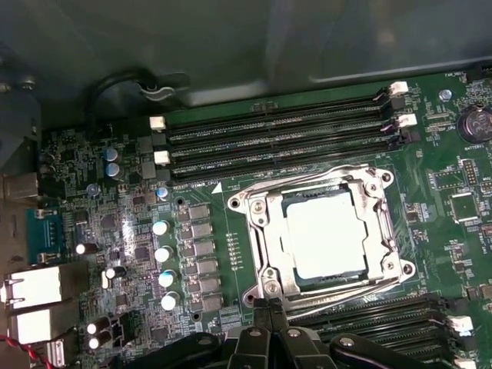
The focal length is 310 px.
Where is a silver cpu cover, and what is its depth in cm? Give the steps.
Pixel: (324, 246)
Endpoints: (253, 254), (392, 227)
Apparent span = √((392 − 253)² + (254 − 227)²) = 142 px
Real span ≈ 8.3 cm
Depth = focal length × real span ÷ apparent span = 310 × 8.3 ÷ 142 = 18.1 cm
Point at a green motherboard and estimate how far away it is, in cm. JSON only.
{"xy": [440, 192], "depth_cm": 18.7}
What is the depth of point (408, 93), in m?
0.196
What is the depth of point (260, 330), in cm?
11.2
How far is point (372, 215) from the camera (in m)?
0.177
